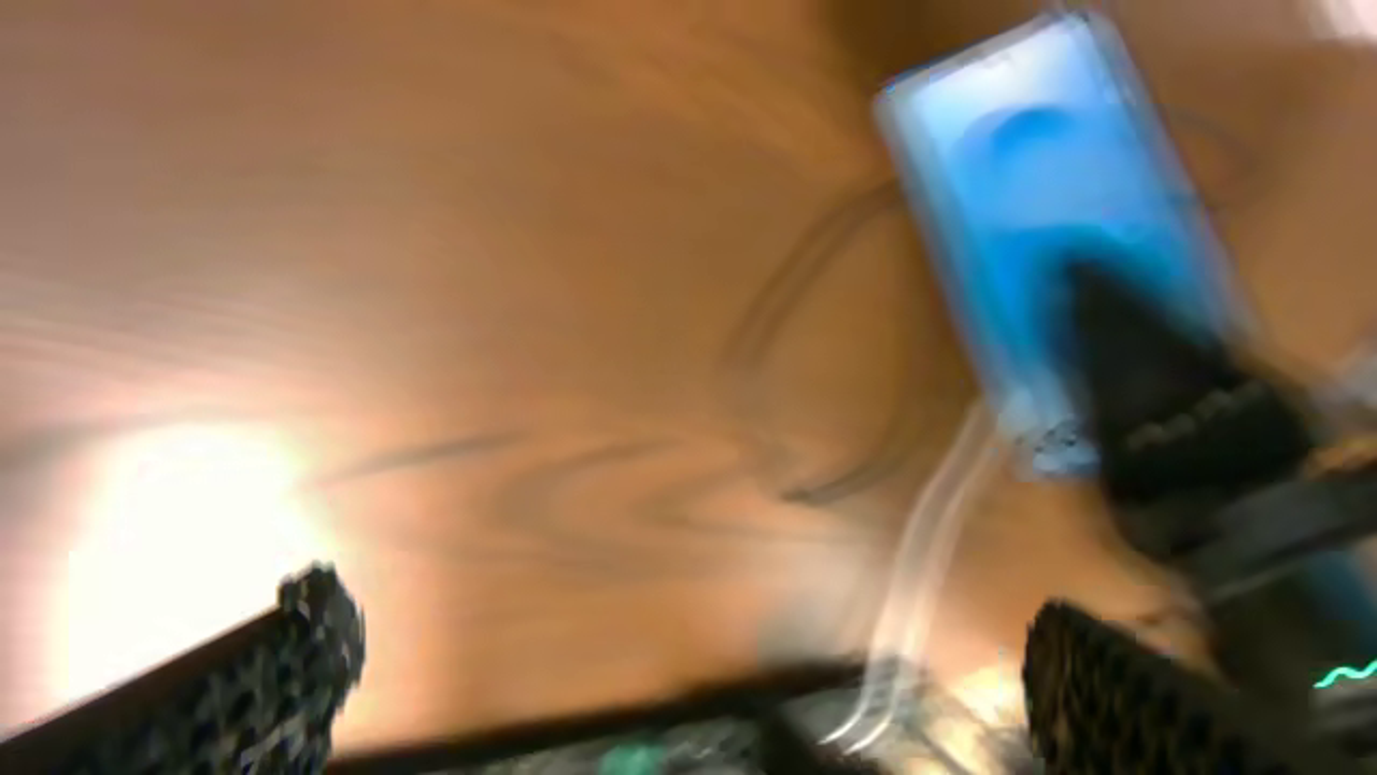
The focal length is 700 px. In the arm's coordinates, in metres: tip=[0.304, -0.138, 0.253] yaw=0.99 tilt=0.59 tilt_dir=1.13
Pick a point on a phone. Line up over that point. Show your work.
Phone: at (1033, 205)
Where the gripper would land: (354, 273)
Error right in the image ≈ 0.201 m
Error up in the image ≈ 0.037 m
Image right, in the arm's axes = (cos(yaw), sin(yaw)) = (cos(0.99), sin(0.99)) = (0.549, 0.836)
Image up, in the arm's axes = (-sin(yaw), cos(yaw)) = (-0.836, 0.549)
Move = error right * image right + error up * image up = 0.201 * (0.549, 0.836) + 0.037 * (-0.836, 0.549) = (0.079, 0.188) m
Goal = tip + move = (0.304, -0.138) + (0.079, 0.188) = (0.383, 0.050) m
Length of the move = sqrt(0.079^2 + 0.188^2) = 0.204 m
Lined up before the move (within 0.02 m)? 0.204 >= 0.02, so no
